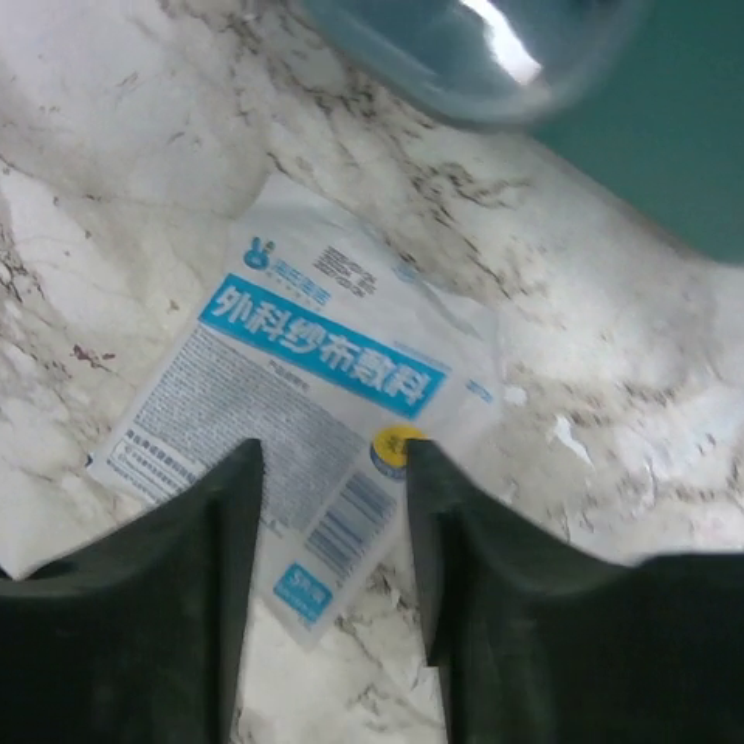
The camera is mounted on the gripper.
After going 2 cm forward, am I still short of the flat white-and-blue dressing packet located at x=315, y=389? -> yep
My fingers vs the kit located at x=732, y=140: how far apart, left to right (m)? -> 0.080 m right
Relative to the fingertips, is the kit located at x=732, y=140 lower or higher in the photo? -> higher
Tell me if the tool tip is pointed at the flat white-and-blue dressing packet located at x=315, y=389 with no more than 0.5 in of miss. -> nope
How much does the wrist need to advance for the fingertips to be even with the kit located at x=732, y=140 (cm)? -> 2.9 cm
